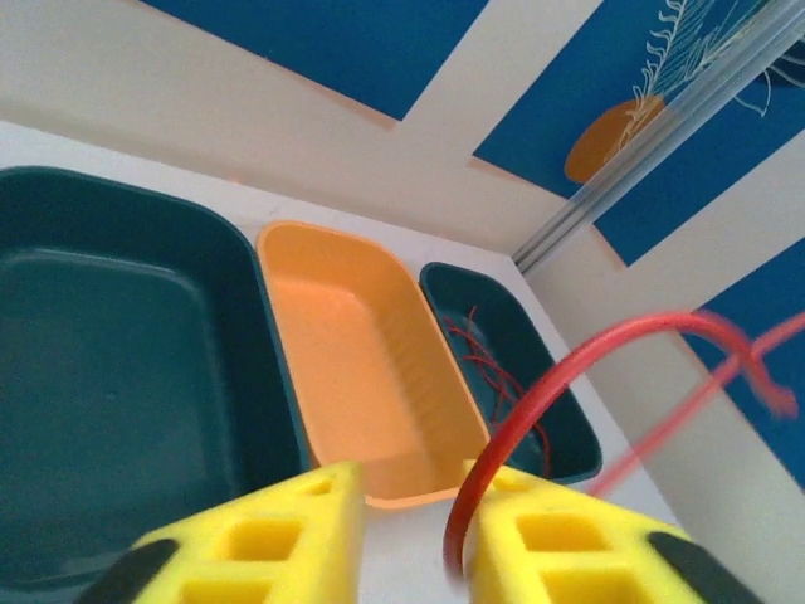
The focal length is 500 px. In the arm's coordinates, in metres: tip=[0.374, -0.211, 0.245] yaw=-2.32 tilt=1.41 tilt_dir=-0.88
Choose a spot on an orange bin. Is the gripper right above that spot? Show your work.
Orange bin: at (352, 352)
Going straight down, the gripper lands at: (411, 485)
Gap right in the picture ≈ 0.092 m (as if seen from straight overhead; perspective puts the point's pixel left of the landing spot)
Gap up in the picture ≈ 0.273 m
Picture right, in the arm's axes = (cos(yaw), sin(yaw)) = (cos(-2.32), sin(-2.32)) = (-0.681, -0.732)
Picture up, in the arm's axes = (-sin(yaw), cos(yaw)) = (0.732, -0.681)
Move = gap right * picture right + gap up * picture up = 0.092 * (-0.681, -0.732) + 0.273 * (0.732, -0.681) = (0.137, -0.253) m
New position = tip + move = (0.374, -0.211) + (0.137, -0.253) = (0.511, -0.464) m
Distance to move = sqrt(0.137^2 + (-0.253)^2) = 0.288 m
Lined up (within 0.02 m)? 0.288 >= 0.02, so no
